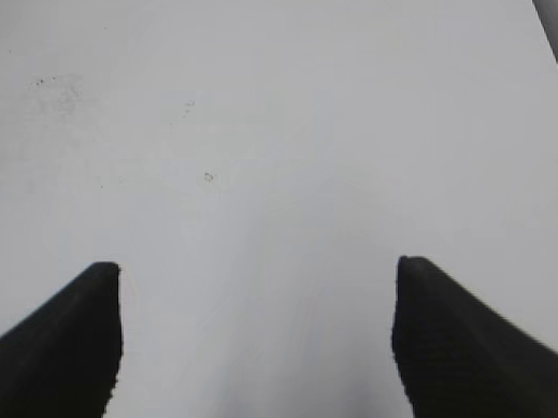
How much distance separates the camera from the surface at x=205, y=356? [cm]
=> 34.0 cm
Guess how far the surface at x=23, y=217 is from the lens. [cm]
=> 38.3 cm
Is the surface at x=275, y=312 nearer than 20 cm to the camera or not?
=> no
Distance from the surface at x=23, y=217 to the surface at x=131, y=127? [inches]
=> 4.4 in
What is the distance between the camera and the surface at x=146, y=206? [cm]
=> 39.7 cm
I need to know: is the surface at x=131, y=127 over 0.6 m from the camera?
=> no
